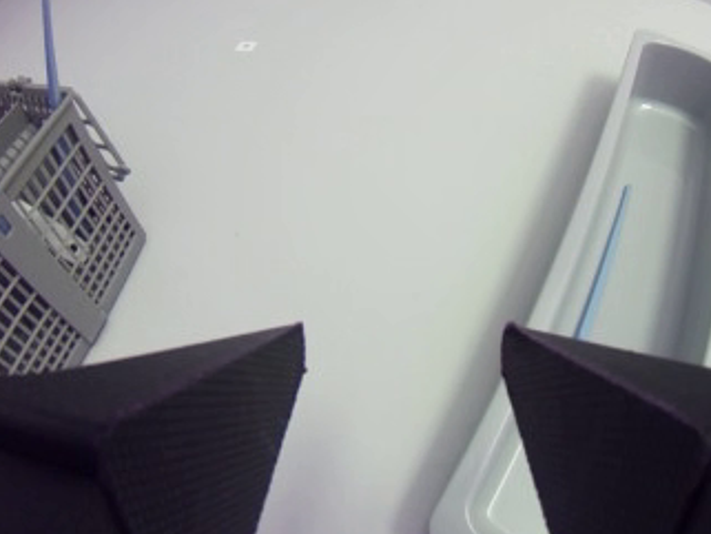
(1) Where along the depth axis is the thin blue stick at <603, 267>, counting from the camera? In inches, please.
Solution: About 10 in
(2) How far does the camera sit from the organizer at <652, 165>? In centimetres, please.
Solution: About 30 cm
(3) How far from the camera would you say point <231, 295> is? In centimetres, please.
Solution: About 28 cm
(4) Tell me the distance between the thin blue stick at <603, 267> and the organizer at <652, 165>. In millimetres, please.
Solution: About 102 mm
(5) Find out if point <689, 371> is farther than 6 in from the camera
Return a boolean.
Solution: False
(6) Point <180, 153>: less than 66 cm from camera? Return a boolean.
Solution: True
